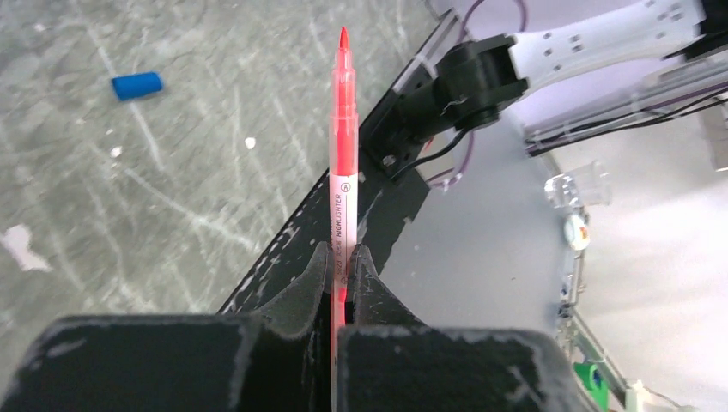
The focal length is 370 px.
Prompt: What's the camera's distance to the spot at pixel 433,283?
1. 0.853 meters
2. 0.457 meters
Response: 2.

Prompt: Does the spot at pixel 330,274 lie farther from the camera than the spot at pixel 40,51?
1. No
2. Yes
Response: 1.

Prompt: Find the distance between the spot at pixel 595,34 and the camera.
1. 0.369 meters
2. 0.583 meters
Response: 1.

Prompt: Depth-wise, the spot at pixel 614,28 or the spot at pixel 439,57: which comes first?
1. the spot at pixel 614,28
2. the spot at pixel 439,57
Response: 1.

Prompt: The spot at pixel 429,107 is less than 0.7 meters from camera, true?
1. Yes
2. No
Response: 1.

